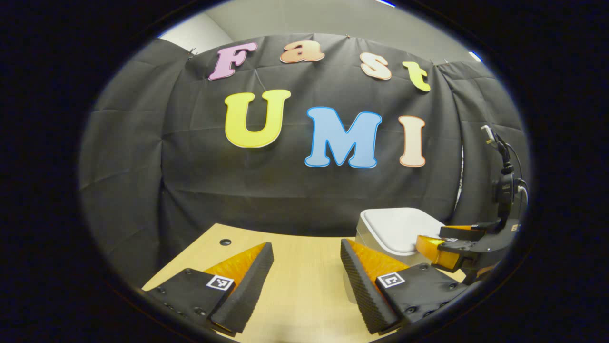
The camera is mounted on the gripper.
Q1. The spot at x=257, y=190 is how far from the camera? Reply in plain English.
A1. Measured from the camera, the spot at x=257, y=190 is 67.7 cm away.

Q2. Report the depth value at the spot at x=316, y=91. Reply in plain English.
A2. The spot at x=316, y=91 is at a depth of 58.5 cm.

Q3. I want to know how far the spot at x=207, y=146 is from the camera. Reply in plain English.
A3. The camera is separated from the spot at x=207, y=146 by 64.6 cm.

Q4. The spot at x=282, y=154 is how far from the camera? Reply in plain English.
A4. Relative to the camera, the spot at x=282, y=154 sits at a depth of 64.9 cm.

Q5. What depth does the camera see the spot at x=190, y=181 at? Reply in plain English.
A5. The spot at x=190, y=181 has a depth from the camera of 66.9 cm.

